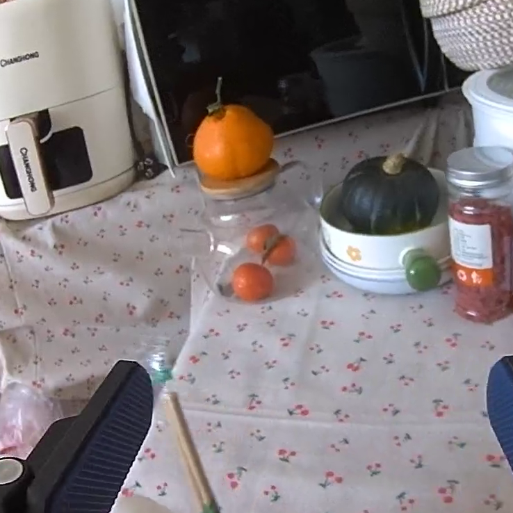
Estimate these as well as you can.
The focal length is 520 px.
Q1. More than 13 cm wide: is that true of the squash located at (x=235, y=142)? (yes/no)
A1. No

Q2. How far does the camera sit from the microwave? Give it in cm.
A2. 60.1

Q3. What's the range from the camera to the squash located at (x=235, y=142)? Give it in cm.
A3. 49.1

